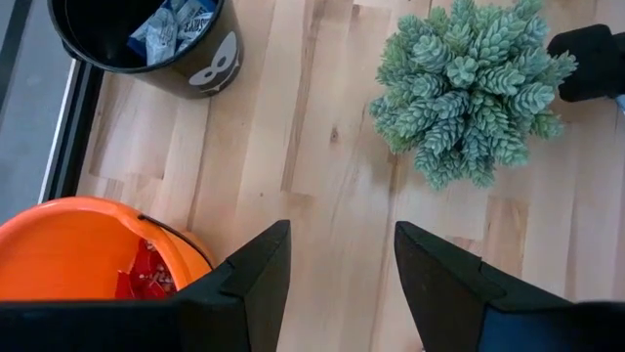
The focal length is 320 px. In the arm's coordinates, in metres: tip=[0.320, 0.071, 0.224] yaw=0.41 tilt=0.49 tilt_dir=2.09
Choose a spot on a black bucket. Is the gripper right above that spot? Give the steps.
Black bucket: pixel (96, 24)
Going straight down, the gripper lands at: (339, 226)
Offset right in the image: about -0.220 m
Offset up in the image: about 0.185 m
Image right, in the arm's axes = (cos(yaw), sin(yaw)) = (cos(0.41), sin(0.41)) = (0.917, 0.399)
Image up, in the arm's axes = (-sin(yaw), cos(yaw)) = (-0.399, 0.917)
Move = offset right * image right + offset up * image up = -0.220 * (0.917, 0.399) + 0.185 * (-0.399, 0.917) = (-0.276, 0.082) m
Target = tip + move = (0.320, 0.071) + (-0.276, 0.082) = (0.044, 0.153) m
Length of the move = sqrt((-0.276)^2 + 0.082^2) = 0.288 m
Lined up (within 0.02 m)? 0.288 >= 0.02, so no
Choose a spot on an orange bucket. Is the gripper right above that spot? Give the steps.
Orange bucket: pixel (70, 240)
Going straight down, the gripper lands at: (339, 226)
Offset right in the image: about -0.219 m
Offset up in the image: about -0.008 m
Image right, in the arm's axes = (cos(yaw), sin(yaw)) = (cos(0.41), sin(0.41)) = (0.917, 0.399)
Image up, in the arm's axes = (-sin(yaw), cos(yaw)) = (-0.399, 0.917)
Move = offset right * image right + offset up * image up = -0.219 * (0.917, 0.399) + (-0.008) * (-0.399, 0.917) = (-0.198, -0.095) m
Target = tip + move = (0.320, 0.071) + (-0.198, -0.095) = (0.122, -0.024) m
Length of the move = sqrt((-0.198)^2 + (-0.095)^2) = 0.220 m
Lined up (within 0.02 m)? 0.220 >= 0.02, so no
